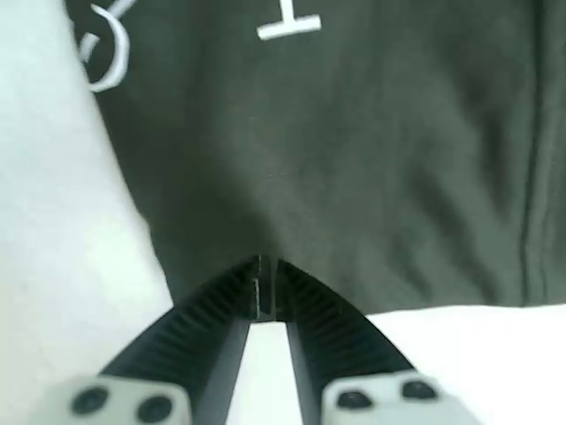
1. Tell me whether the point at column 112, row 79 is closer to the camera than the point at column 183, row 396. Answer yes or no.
no
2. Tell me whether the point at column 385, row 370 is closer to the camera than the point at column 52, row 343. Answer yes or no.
yes
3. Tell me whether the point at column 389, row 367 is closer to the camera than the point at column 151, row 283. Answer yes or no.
yes
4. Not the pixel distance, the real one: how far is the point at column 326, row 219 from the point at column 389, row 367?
93 mm
